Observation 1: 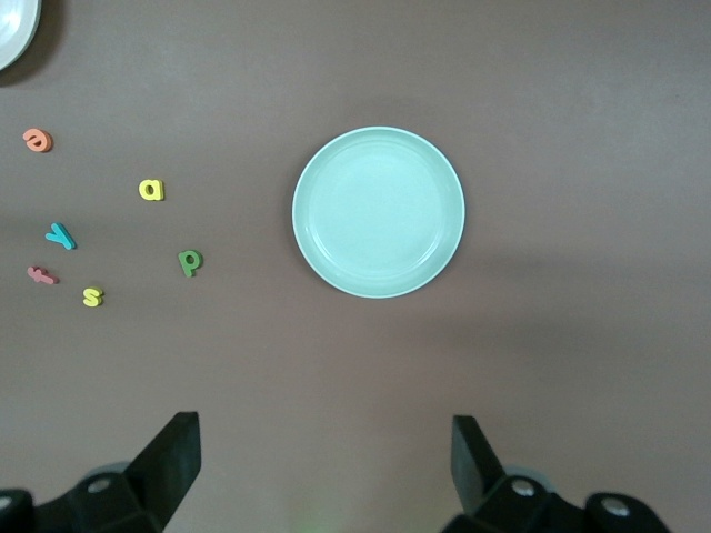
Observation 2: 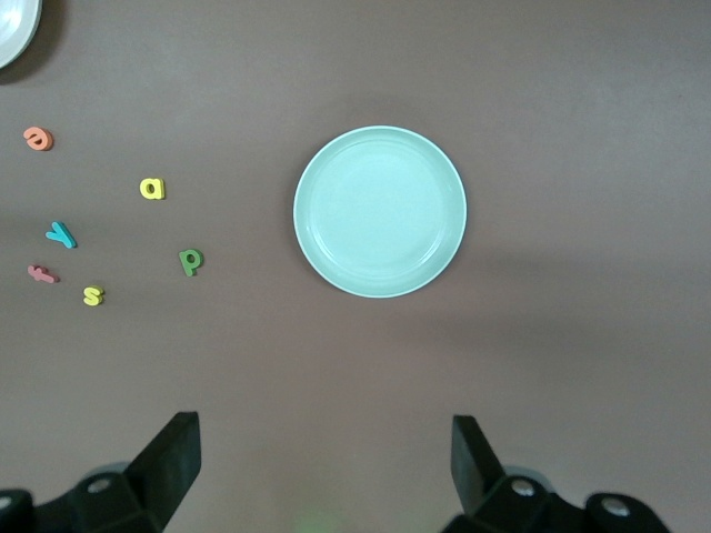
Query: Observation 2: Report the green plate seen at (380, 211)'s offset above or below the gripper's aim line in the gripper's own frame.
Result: Up: 86 mm
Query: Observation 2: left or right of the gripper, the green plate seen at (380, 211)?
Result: Right
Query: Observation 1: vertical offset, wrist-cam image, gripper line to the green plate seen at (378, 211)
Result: Up: 86 mm
